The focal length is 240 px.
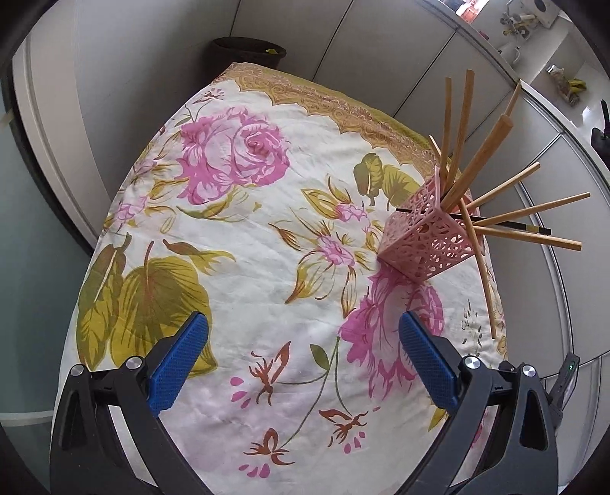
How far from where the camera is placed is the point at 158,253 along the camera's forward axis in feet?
0.547

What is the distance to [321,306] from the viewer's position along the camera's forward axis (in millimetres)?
204

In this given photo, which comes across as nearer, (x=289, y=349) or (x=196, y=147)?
(x=289, y=349)

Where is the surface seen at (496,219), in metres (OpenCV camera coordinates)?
(0.186, -0.030, 0.172)

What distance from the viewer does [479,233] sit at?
0.189 metres

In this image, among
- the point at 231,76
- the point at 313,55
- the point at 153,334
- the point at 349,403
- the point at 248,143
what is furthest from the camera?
the point at 313,55

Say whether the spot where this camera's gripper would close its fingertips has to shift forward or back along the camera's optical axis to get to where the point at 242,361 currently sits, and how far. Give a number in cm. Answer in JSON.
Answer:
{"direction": "forward", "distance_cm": 2.7}

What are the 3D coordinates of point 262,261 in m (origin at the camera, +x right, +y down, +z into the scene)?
(-0.038, 0.011, 0.203)

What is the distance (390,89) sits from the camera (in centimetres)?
77.6

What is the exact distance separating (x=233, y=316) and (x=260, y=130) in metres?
0.231

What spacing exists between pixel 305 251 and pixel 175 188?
14.4 centimetres

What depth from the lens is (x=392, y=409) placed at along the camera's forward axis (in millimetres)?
176

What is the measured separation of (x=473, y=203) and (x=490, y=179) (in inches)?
33.42

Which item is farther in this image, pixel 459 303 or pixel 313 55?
pixel 313 55

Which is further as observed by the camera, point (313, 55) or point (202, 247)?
point (313, 55)

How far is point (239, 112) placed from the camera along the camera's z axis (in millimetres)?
275

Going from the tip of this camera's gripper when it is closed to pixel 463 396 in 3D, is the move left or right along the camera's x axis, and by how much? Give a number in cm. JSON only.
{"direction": "right", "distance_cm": 4.8}

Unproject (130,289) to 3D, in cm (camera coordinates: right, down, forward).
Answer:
(-13.5, 3.1, 14.4)

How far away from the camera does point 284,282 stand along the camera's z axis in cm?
20.2

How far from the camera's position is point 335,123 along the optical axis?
34.5 centimetres

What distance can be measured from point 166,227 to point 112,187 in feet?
1.344

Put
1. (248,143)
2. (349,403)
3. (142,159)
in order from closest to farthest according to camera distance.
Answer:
(349,403)
(142,159)
(248,143)

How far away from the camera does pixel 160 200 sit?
0.622 ft

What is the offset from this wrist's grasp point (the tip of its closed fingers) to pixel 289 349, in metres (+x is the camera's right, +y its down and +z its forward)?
(-0.012, 0.045, 0.045)

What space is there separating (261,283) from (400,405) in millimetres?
180

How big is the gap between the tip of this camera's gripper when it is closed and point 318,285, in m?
0.084

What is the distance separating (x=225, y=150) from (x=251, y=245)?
122 mm
